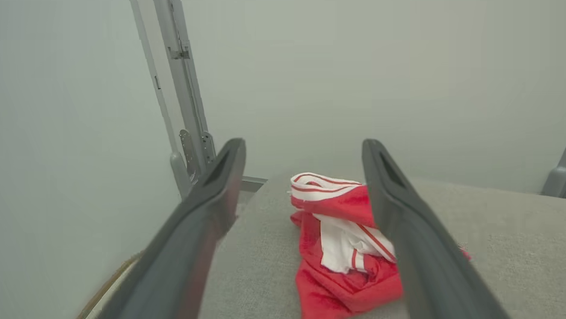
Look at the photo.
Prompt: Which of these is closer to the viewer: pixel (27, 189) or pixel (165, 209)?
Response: pixel (27, 189)

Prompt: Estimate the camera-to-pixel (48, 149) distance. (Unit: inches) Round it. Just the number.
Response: 17

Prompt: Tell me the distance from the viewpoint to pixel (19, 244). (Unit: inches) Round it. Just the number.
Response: 16

